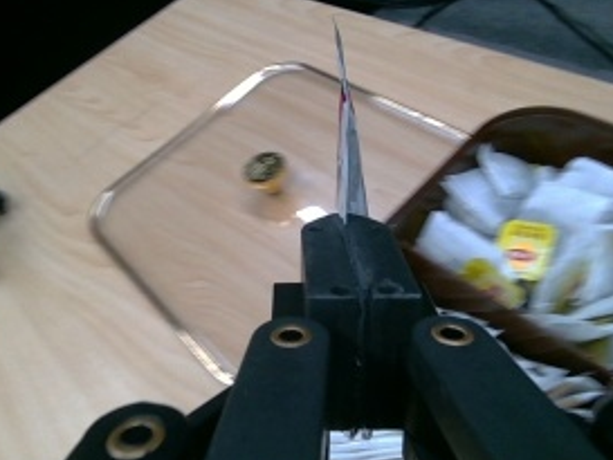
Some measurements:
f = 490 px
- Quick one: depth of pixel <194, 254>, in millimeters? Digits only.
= 367
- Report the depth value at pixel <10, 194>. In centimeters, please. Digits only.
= 46.4
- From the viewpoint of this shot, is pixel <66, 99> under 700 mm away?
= Yes.
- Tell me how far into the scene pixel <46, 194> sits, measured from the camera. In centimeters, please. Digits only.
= 45.2
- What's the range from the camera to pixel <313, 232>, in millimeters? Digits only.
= 112
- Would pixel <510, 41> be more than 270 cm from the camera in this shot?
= No.
